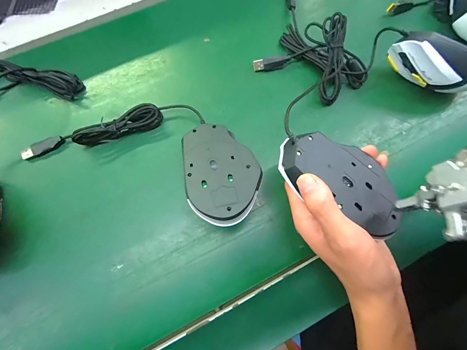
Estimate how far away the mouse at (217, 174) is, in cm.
26.9
